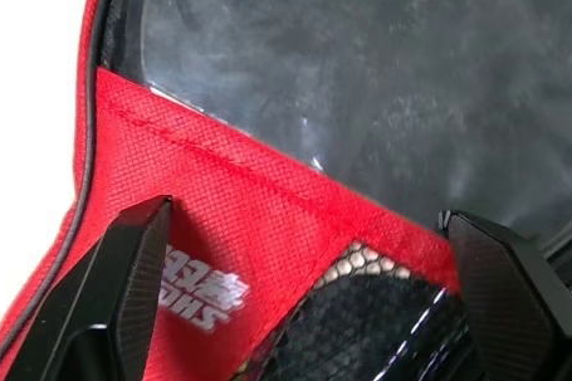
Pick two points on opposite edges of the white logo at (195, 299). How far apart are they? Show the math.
Physical span ~ 1.5 cm
Opposite edges: (187, 319), (209, 267)
Span in pixels = sqrt((209 - 187)**2 + (319 - 267)**2) = 56 px
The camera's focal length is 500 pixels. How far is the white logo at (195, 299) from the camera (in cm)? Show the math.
Distance from the camera = focal length * physical span / span in pixels = 500 * 1.5 / 56 = 13.4 cm
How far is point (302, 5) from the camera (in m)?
0.145
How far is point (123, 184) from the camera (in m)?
0.140
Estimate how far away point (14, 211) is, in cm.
15.7
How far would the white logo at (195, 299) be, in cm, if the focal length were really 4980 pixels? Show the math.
Distance from the camera = focal length * physical span / span in pixels = 4980 * 1.5 / 56 = 133.4 cm
